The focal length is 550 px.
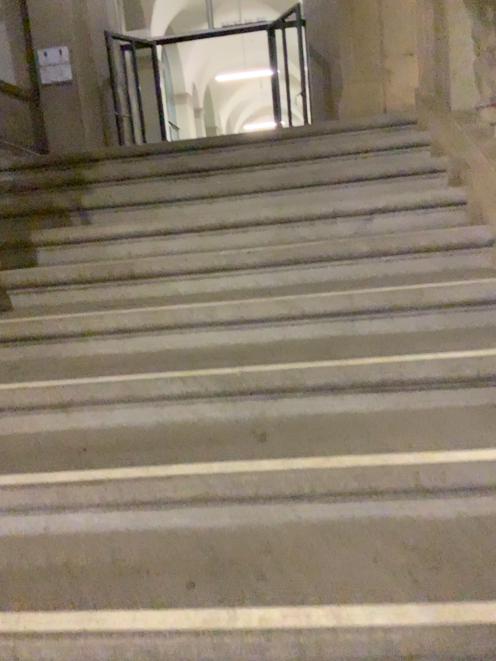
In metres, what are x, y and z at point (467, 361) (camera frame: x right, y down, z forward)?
(0.61, 0.11, 1.52)

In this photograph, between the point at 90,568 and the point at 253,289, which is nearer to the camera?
the point at 90,568

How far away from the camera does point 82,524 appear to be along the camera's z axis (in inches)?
54.3

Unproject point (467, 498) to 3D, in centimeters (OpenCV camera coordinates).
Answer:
(51, 41, 127)

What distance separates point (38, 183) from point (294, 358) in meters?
2.30

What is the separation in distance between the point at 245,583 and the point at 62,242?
1899mm

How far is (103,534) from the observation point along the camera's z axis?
53.1 inches

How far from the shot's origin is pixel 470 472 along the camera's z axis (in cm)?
125

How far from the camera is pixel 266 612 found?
3.37ft

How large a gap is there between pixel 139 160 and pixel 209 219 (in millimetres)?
1044

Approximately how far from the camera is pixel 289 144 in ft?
9.92

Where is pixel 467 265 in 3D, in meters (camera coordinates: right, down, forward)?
(0.81, -0.21, 1.99)

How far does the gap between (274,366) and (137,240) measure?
1065mm

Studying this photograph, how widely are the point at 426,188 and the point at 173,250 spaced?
1.17 meters

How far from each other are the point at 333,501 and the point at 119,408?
2.32 feet

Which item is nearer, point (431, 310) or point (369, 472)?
point (369, 472)

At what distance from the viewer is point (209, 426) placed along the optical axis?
156 cm

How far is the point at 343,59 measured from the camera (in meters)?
3.42

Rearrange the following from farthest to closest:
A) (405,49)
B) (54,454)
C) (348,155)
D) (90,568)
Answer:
1. (405,49)
2. (348,155)
3. (54,454)
4. (90,568)

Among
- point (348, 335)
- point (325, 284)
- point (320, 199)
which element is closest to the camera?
point (348, 335)

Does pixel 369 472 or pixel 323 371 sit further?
pixel 323 371

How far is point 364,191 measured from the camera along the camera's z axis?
2.50 metres

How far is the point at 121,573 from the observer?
3.96ft
